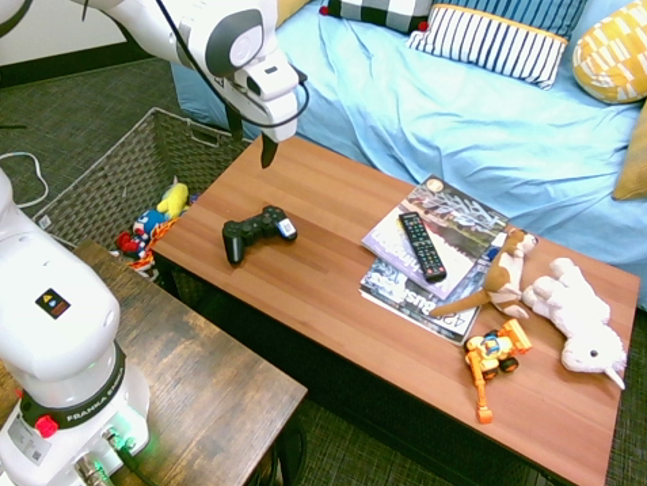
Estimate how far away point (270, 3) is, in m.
0.766
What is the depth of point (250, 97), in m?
0.878
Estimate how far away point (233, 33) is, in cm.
70.1
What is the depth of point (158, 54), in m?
0.755
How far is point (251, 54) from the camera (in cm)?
74.6
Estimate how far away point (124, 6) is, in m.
0.516
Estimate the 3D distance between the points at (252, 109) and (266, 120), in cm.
3.5
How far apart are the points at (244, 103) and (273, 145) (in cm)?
8.7
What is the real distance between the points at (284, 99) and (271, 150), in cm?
13.4
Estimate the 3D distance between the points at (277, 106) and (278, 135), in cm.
5.3
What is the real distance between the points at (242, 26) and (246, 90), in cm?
18.2
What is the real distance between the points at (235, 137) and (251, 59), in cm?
27.6
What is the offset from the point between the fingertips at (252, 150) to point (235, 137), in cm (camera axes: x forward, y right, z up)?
1.2, -3.3, 2.3
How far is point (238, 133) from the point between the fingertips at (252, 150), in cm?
4.2
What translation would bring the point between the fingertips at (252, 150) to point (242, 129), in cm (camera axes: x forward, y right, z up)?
1.2, -2.1, 3.8
